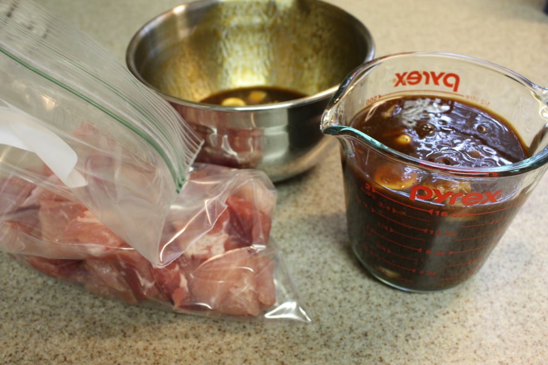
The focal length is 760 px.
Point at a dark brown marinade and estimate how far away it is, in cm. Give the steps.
Location: (428, 223)
Edge pixels: (405, 288), (451, 99)
Span in pixels = √((451 − 405)² + (288 − 99)²) = 195 px
Actual span ≈ 11.5 cm
Distance = focal length × actual span / span in pixels = 760 × 11.5 / 195 = 44.8 cm
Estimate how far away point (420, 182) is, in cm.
41.8
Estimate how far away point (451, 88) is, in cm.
50.3
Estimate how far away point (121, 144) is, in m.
0.43
